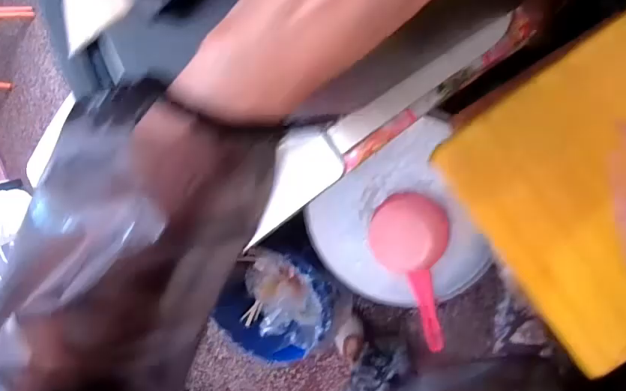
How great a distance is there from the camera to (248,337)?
1120 mm

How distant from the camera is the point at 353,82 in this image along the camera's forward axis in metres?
0.64

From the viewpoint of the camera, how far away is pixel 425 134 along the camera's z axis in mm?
836

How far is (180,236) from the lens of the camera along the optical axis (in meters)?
0.21

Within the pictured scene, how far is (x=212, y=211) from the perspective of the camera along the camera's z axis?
0.22 meters

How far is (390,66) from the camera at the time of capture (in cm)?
62.9

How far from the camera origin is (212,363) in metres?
1.54

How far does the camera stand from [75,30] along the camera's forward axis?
26.7 cm

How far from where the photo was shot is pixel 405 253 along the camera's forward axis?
839mm
